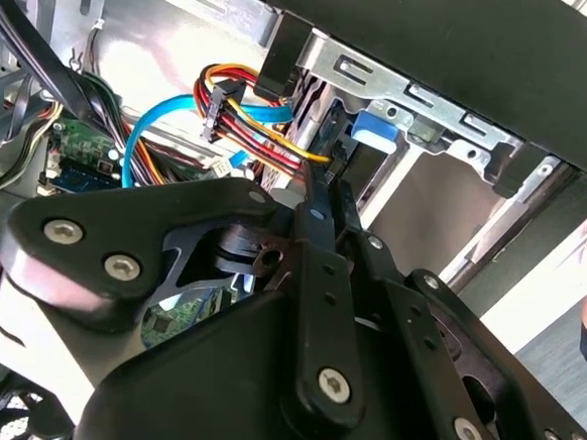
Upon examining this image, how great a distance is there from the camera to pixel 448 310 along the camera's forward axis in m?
0.107

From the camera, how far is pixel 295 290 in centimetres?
8.6

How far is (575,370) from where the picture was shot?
177.8 centimetres

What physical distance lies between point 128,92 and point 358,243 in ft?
0.822

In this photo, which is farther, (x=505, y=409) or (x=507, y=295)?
(x=507, y=295)

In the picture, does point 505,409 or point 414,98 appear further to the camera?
point 414,98

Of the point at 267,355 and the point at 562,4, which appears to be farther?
the point at 562,4

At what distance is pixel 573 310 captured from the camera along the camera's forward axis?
61.51 inches

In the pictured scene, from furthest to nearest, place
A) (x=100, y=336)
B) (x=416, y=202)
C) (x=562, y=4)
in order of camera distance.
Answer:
(x=416, y=202)
(x=562, y=4)
(x=100, y=336)

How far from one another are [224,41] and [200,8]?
17.7 cm

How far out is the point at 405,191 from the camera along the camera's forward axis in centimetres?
28.1

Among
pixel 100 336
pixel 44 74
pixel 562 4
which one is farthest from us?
pixel 44 74

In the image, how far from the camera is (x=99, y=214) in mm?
80

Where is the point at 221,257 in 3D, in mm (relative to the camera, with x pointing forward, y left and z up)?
(113, 20, -11)

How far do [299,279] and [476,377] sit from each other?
0.051 metres

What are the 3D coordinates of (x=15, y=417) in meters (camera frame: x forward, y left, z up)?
(0.337, 0.236, -0.167)

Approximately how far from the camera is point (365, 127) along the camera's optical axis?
14.2cm

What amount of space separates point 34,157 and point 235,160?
17.6 cm

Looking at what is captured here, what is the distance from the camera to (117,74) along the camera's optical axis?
29.1 cm

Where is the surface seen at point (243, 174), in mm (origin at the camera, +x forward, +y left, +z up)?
(257, 32, 29)

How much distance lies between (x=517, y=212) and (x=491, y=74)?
0.193 feet

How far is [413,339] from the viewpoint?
8.3 cm

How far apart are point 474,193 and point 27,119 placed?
267 millimetres
